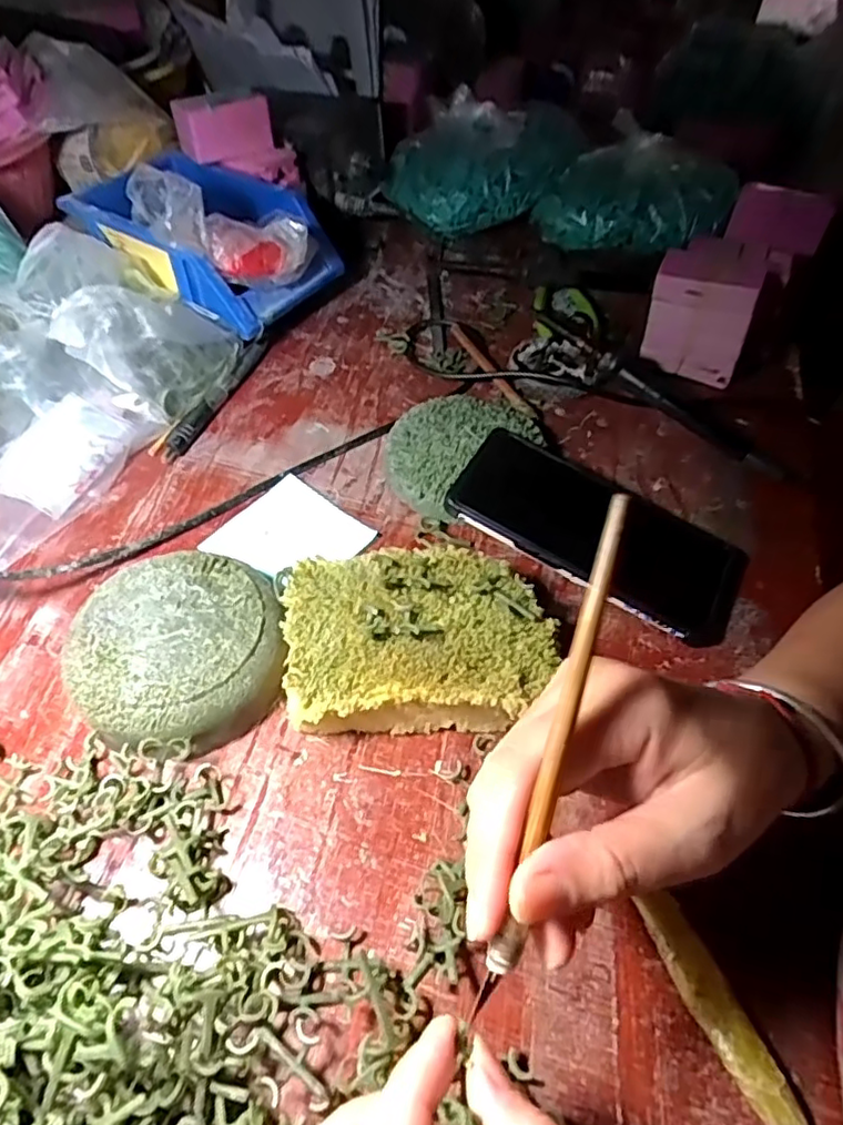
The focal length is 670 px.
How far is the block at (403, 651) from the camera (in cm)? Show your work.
Opposite edges: (282, 635), (558, 635)
Physical size parallel to the image plane ≈ 14.0 cm
Size in the image = 558 − 282 = 276 px
Depth = focal length × physical size ÷ size in the image = 670 × 14.0 ÷ 276 = 34.0 cm
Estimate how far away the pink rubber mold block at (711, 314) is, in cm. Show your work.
Opposite edges: (722, 240), (679, 377)
Physical size parallel to the image plane ≈ 10.9 cm
Size in the image = √((722 − 679)² + (377 − 240)²) = 144 px
Depth = focal length × physical size ÷ size in the image = 670 × 10.9 ÷ 144 = 50.7 cm
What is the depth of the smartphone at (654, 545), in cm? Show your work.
Opposite edges: (468, 461), (733, 607)
Physical size parallel to the image plane ≈ 18.1 cm
Size in the image = √((733 − 468)² + (607 − 461)²) = 303 px
Depth = focal length × physical size ÷ size in the image = 670 × 18.1 ÷ 303 = 40.0 cm
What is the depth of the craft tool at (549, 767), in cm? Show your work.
Opposite edges: (629, 495), (492, 991)
Physical size parallel to the image plane ≈ 14.7 cm
Size in the image = √((629 − 492)² + (991 − 495)²) = 515 px
Depth = focal length × physical size ÷ size in the image = 670 × 14.7 ÷ 515 = 19.1 cm
